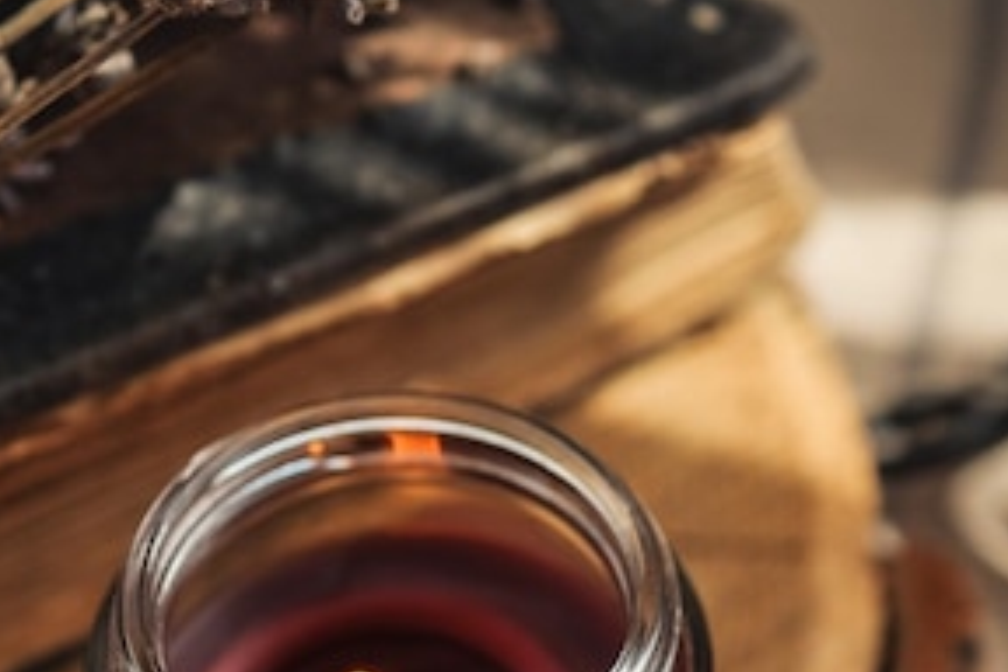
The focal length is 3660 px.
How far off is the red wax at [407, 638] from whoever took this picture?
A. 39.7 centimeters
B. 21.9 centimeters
A
